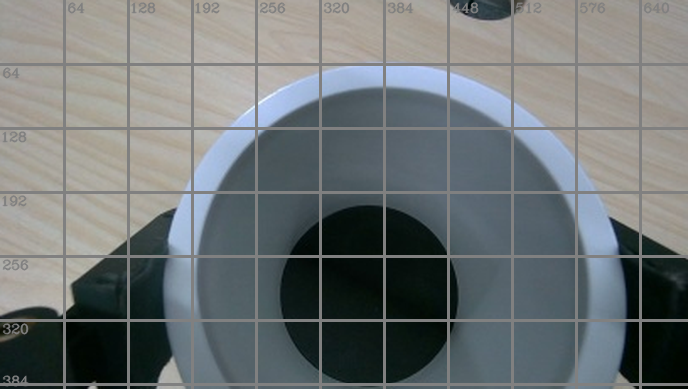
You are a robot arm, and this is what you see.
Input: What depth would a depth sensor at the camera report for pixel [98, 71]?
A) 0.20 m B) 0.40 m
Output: A
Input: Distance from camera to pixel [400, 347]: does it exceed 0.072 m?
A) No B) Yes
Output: B
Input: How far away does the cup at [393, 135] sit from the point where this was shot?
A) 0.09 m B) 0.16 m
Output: A
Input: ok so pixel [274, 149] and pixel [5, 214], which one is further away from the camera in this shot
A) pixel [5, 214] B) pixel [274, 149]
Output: A
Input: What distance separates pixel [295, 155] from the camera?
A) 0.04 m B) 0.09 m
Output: B
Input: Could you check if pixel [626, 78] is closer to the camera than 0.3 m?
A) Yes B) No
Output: A
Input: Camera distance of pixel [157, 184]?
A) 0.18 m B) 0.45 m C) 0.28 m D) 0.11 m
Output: A
